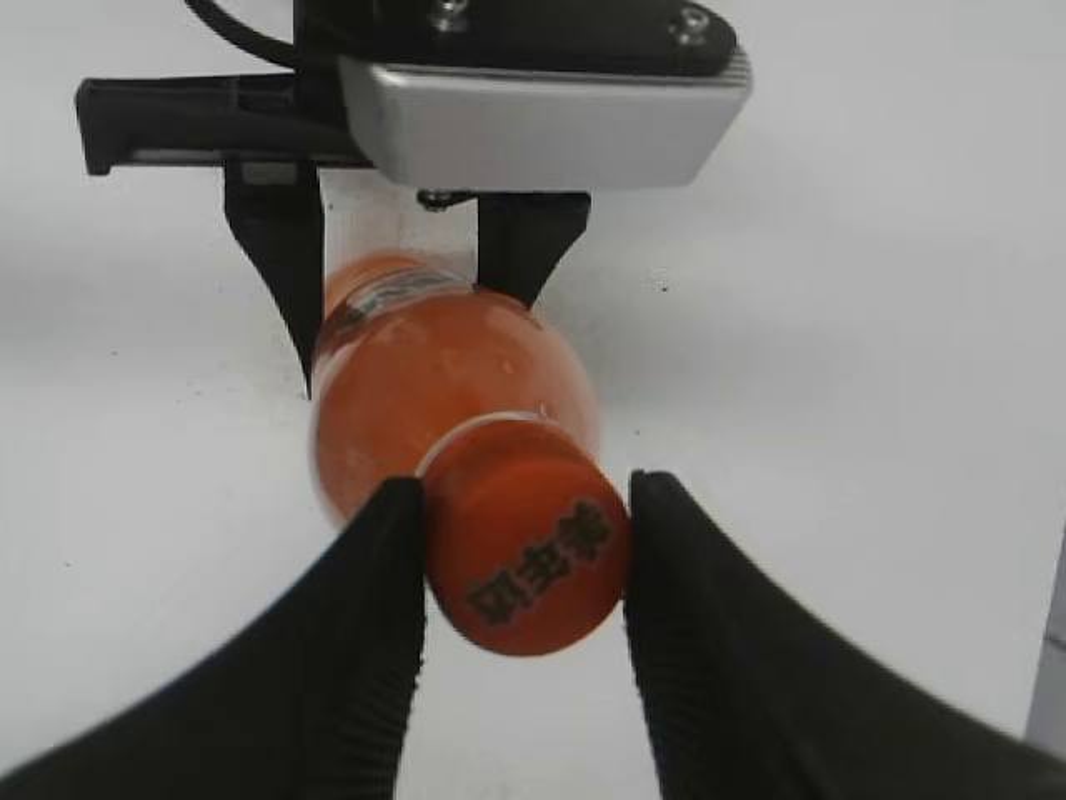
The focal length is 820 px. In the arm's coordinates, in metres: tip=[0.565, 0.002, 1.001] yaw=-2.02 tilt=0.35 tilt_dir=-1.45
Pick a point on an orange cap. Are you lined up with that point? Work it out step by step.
Orange cap: at (528, 555)
Going straight down, the gripper lands at: (529, 541)
Gap right in the image: about -0.004 m
Gap up in the image: about 0.003 m
Image right, in the arm's axes = (cos(yaw), sin(yaw)) = (cos(-2.02), sin(-2.02)) = (-0.434, -0.901)
Image up, in the arm's axes = (-sin(yaw), cos(yaw)) = (0.901, -0.434)
Move = gap right * image right + gap up * image up = -0.004 * (-0.434, -0.901) + 0.003 * (0.901, -0.434) = (0.004, 0.002) m
Goal = tip + move = (0.565, 0.002) + (0.004, 0.002) = (0.569, 0.004) m
Distance to move = sqrt(0.004^2 + 0.002^2) = 0.004 m
Lined up (within 0.02 m)? 0.004 < 0.02, so yes
